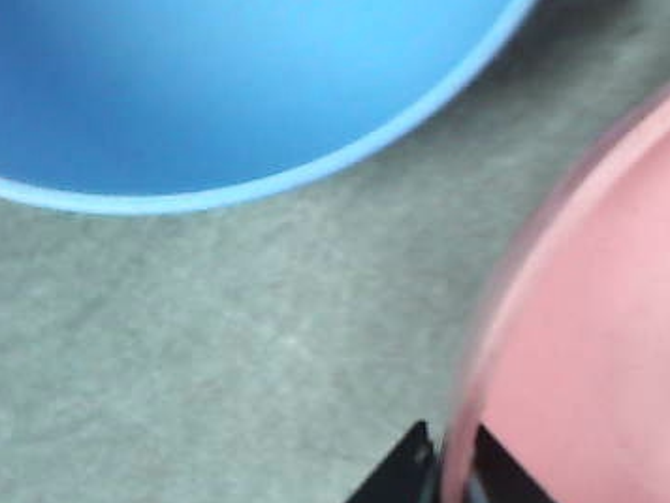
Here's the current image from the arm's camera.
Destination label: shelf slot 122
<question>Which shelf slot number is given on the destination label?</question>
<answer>Slot 122</answer>
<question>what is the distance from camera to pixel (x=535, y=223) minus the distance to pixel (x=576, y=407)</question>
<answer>Around -4.0 centimetres.</answer>
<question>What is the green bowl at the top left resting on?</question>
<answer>The bowl there is blue, on a greyish surface.</answer>
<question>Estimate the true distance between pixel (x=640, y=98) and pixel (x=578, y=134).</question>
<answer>Around 1.8 centimetres.</answer>
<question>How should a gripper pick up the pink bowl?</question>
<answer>Pinch its rim with one finger inside and one outside, then lift it gently while keeping it level.</answer>
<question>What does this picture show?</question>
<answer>A blurry close-up shows parts of a blue bowl and a pink bowl on a grey-green surface, with dark gripper tips at the bottom edge by the pink rim.</answer>
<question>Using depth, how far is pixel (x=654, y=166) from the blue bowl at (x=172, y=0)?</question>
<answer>Around 11.3 centimetres.</answer>
